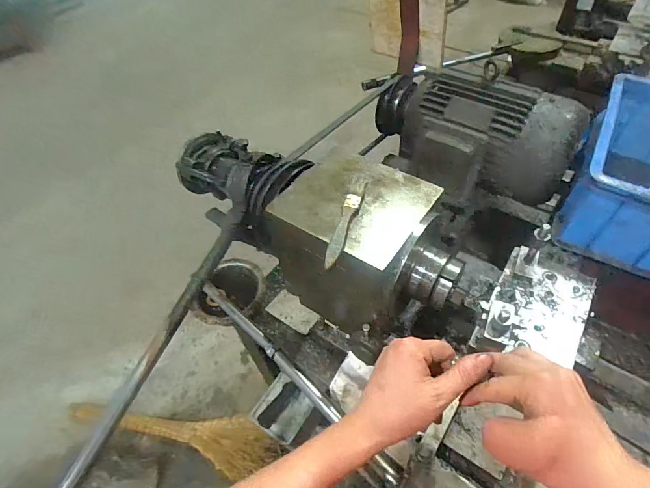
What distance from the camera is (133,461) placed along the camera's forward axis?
128.1 centimetres

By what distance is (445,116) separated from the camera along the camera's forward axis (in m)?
0.65

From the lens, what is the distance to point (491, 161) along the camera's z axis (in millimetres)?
621

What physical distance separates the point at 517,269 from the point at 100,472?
140.5 cm

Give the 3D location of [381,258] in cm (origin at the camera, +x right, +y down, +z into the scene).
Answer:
(6.5, 1.6, 41.1)

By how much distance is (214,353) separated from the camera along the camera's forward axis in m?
1.50

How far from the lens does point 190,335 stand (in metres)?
1.60

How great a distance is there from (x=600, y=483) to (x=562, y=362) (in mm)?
227

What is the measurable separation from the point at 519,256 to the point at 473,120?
0.27 m

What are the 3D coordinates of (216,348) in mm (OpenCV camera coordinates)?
(-417, 407, 1507)

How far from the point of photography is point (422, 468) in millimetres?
388

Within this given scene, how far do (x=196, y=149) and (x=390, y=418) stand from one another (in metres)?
0.51

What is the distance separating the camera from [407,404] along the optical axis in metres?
0.29

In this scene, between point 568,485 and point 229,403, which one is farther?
point 229,403

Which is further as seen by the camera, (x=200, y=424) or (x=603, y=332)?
(x=200, y=424)

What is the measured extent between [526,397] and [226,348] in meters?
1.39

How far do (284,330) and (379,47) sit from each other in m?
0.75

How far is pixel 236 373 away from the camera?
147.9 centimetres

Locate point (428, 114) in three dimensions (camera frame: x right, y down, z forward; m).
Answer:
(0.192, -0.238, 0.659)

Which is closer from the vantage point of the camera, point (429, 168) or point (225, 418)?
point (429, 168)

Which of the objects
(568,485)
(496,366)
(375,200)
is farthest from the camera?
(375,200)

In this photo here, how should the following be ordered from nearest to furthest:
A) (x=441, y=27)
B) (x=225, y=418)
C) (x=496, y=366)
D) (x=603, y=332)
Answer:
(x=496, y=366) < (x=603, y=332) < (x=441, y=27) < (x=225, y=418)

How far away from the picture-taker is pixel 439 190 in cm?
46.5
